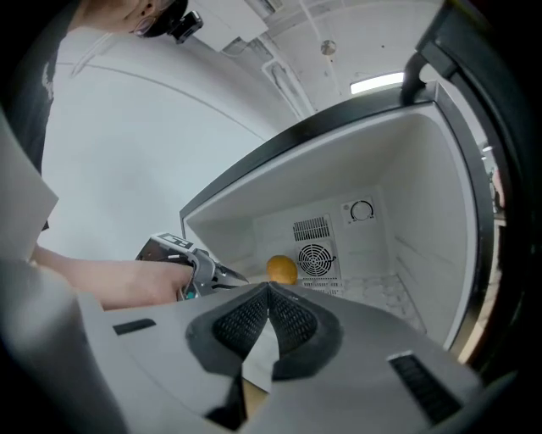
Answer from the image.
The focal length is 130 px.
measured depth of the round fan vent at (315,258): 271 mm
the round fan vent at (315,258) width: 79 mm
